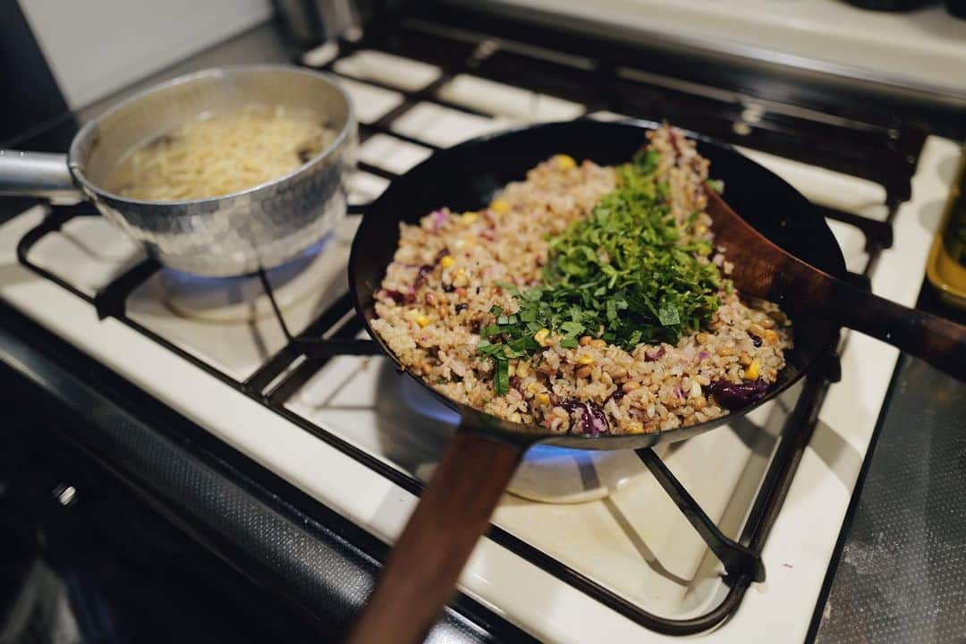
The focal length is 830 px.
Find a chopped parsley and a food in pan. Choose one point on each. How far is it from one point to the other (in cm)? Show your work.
Chopped parsley: at (614, 278), depth ≈ 41.4 cm
Food in pan: at (583, 300), depth ≈ 41.3 cm
Gap in the image plane ≈ 1.8 cm
Depth gap = 41.4 − 41.3 = 0.1 cm
Total distance = √(gap in the image plane² + depth gap²) = √(1.8² + 0.1²) = 1.8 cm
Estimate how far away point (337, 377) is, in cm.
45.4
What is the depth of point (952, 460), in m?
0.39
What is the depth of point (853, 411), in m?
0.40
